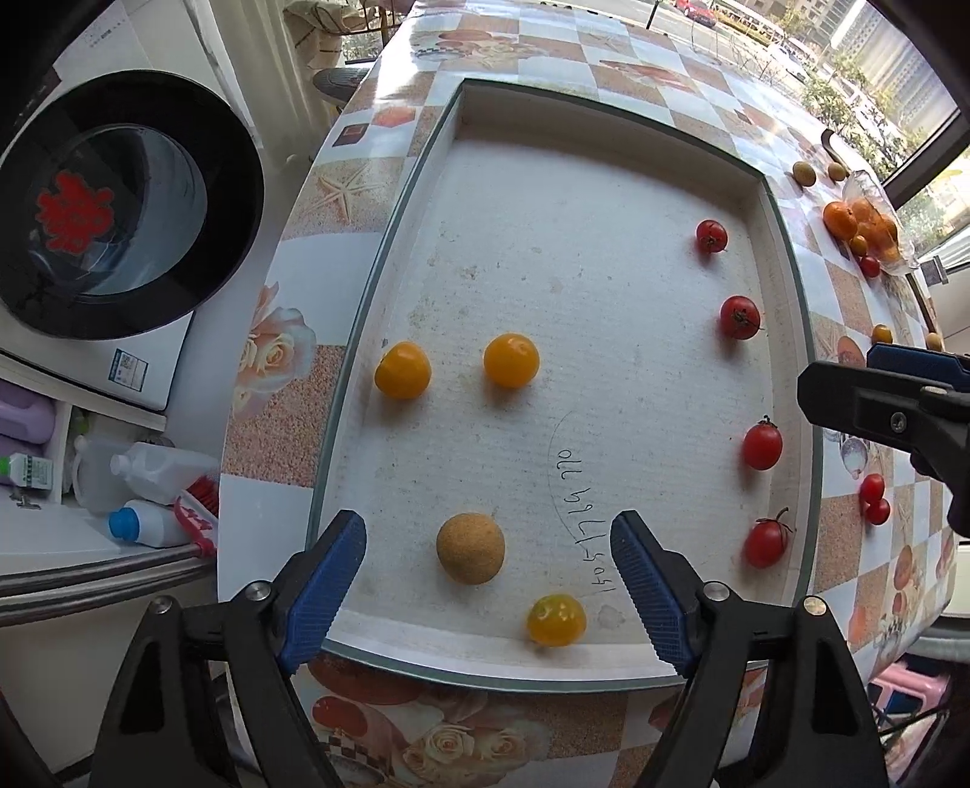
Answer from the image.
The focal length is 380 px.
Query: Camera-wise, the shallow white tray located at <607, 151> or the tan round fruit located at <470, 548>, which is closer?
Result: The tan round fruit is nearer the lens.
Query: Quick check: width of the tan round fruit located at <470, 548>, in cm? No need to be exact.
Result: 2 cm or so.
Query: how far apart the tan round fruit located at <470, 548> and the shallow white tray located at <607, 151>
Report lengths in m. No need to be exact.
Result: roughly 0.24 m
